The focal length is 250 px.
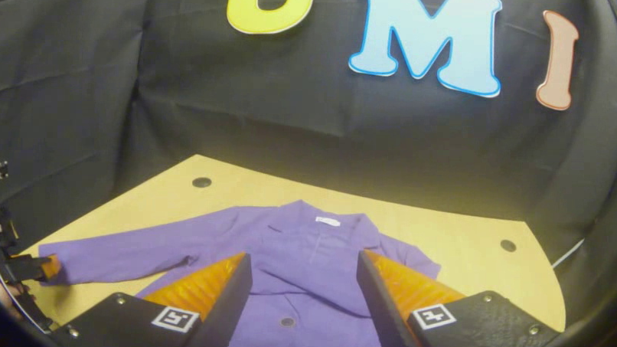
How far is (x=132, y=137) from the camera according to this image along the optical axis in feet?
2.64

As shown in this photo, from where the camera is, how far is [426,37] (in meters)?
0.41

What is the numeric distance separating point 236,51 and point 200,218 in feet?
1.65

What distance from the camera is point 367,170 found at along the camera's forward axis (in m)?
0.61

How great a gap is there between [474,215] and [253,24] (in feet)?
2.82

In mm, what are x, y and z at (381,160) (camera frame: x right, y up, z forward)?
(180, 34, 584)

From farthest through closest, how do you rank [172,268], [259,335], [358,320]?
[172,268]
[358,320]
[259,335]

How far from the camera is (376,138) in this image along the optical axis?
56.0 centimetres

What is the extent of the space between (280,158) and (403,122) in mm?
344

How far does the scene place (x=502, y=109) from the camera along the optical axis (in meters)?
0.42

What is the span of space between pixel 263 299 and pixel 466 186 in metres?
0.55

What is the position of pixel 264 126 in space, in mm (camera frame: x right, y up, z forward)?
(-120, 143, 647)

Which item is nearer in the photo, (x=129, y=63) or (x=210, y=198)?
(x=210, y=198)

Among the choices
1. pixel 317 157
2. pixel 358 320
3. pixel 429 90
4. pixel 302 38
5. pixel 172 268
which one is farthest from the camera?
pixel 317 157

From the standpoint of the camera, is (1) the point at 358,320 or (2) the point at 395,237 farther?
(2) the point at 395,237

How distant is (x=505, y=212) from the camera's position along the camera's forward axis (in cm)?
54.7

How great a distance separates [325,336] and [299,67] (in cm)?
61.9

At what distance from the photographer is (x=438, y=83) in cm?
44.6

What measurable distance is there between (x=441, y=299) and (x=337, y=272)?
34.0 cm

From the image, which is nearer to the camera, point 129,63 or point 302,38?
point 302,38

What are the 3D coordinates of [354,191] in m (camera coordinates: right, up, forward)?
(0.125, -0.058, 0.655)

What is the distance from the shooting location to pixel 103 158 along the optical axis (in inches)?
30.43

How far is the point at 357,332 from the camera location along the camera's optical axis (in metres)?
0.28
